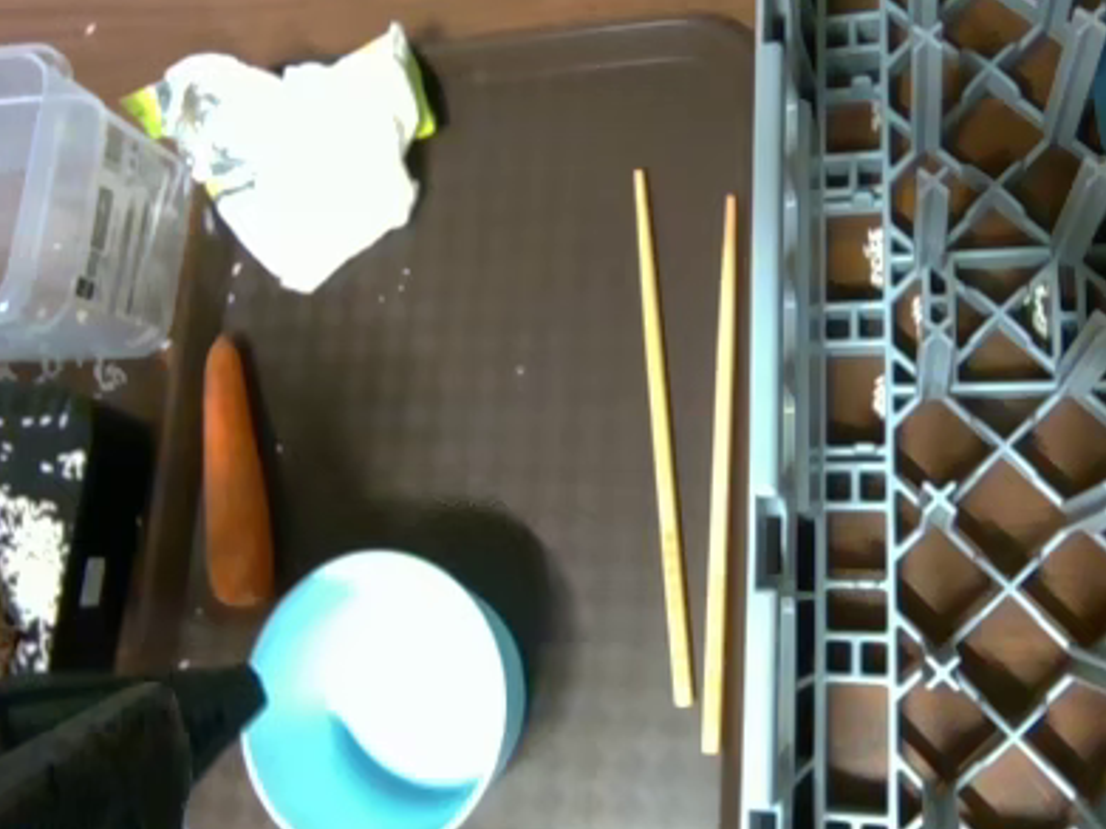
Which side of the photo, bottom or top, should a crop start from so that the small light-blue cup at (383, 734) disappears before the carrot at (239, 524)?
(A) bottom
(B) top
(A) bottom

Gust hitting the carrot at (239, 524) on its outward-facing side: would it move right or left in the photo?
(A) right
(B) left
(A) right

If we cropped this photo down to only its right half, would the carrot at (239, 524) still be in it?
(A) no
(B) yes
(A) no

